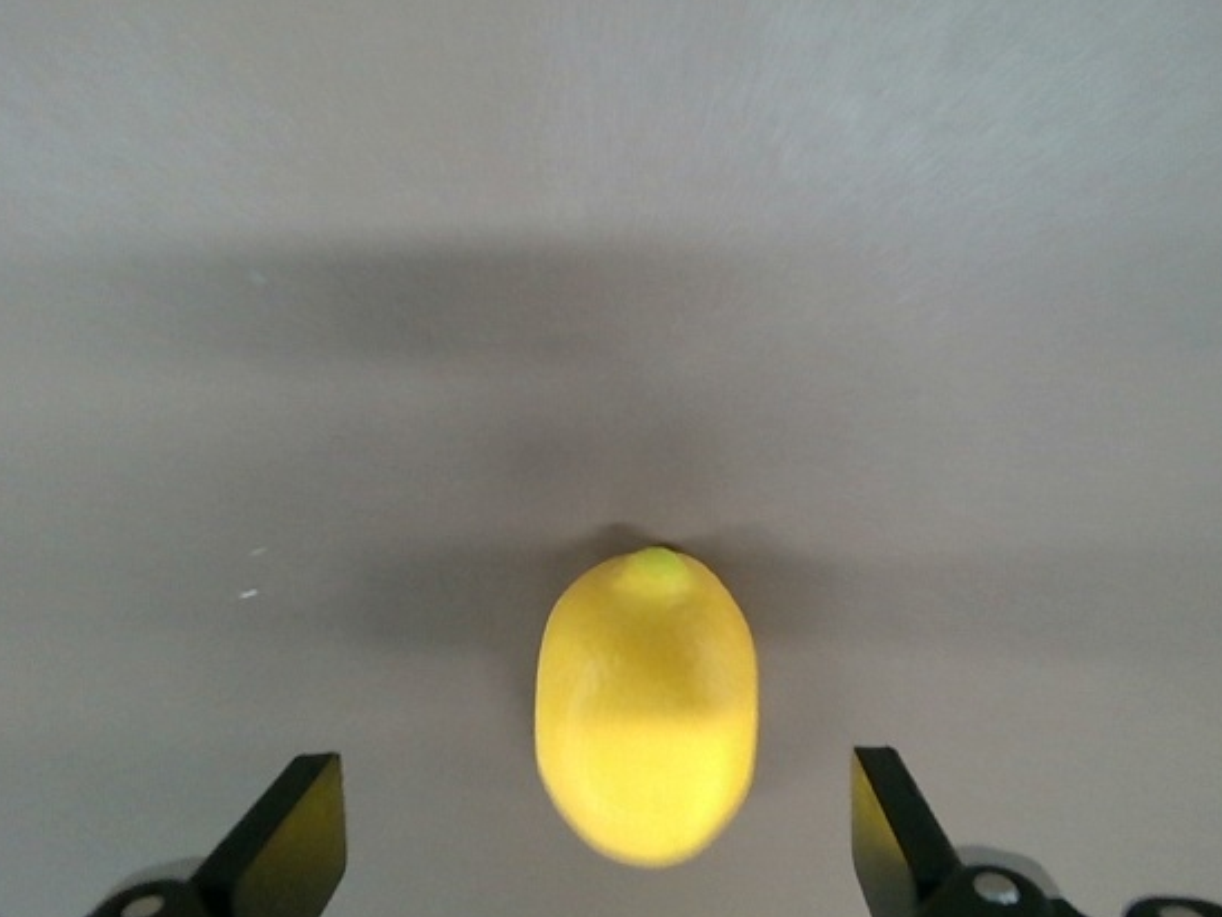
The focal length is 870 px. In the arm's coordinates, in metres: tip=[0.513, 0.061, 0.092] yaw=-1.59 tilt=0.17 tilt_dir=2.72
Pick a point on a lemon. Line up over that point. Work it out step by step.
Lemon: at (645, 681)
Spot straight below the gripper: (620, 642)
Error right in the picture ≈ 0.006 m
Error up in the picture ≈ -0.008 m
Picture right, in the arm's axes = (cos(yaw), sin(yaw)) = (cos(-1.59), sin(-1.59)) = (-0.019, -1.000)
Picture up, in the arm's axes = (-sin(yaw), cos(yaw)) = (1.000, -0.019)
Move = error right × picture right + error up × picture up = 0.006 × (-0.019, -1.000) + (-0.008) × (1.000, -0.019) = (-0.008, -0.006) m
Target = tip + move = (0.513, 0.061) + (-0.008, -0.006) = (0.505, 0.055) m
Length of the move = √((-0.008)² + (-0.006)²) = 0.010 m
Lined up already (within 0.02 m)? 0.010 < 0.02, so yes
